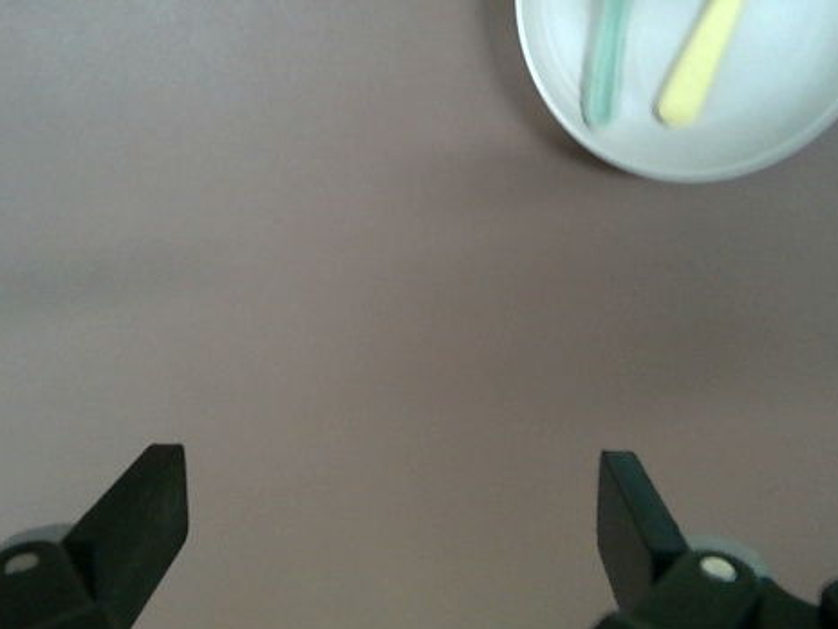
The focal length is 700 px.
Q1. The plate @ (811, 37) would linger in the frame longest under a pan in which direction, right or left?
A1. Right

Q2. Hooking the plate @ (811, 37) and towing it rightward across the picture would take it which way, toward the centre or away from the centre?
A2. Away from the centre

